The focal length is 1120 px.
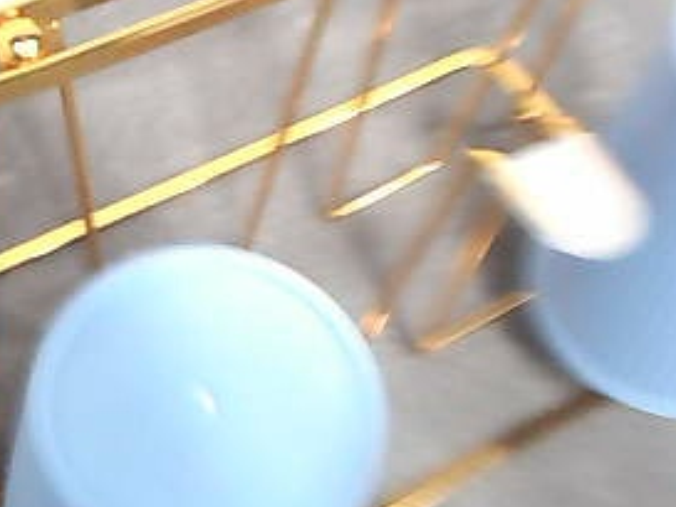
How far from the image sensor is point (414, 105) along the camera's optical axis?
0.40 meters

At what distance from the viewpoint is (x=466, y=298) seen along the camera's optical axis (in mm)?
370

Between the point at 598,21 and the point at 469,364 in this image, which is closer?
the point at 469,364

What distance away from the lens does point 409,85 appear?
40.8 centimetres

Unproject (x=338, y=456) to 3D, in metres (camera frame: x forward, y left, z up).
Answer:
(0.179, 0.000, -0.032)

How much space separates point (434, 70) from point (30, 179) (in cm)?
15.0

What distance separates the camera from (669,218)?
267 millimetres

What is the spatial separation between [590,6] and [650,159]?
0.636 feet

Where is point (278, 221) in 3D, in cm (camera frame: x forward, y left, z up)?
(37.2, 2.0, 1.1)

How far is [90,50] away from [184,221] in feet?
0.64

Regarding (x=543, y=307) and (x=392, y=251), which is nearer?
(x=543, y=307)

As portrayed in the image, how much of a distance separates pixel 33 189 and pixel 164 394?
20.1 centimetres

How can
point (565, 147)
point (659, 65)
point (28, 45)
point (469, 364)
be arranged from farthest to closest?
point (469, 364) → point (659, 65) → point (565, 147) → point (28, 45)

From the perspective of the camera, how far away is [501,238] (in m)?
0.38

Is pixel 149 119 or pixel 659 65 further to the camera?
pixel 149 119

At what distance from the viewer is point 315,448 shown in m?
0.18

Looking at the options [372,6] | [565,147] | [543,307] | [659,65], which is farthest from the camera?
[372,6]

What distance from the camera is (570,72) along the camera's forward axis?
0.42 meters

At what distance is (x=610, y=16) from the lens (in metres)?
0.44

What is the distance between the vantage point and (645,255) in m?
0.28

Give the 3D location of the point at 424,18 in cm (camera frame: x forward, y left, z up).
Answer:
(42.4, -3.1, 8.6)

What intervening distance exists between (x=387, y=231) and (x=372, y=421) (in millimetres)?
195
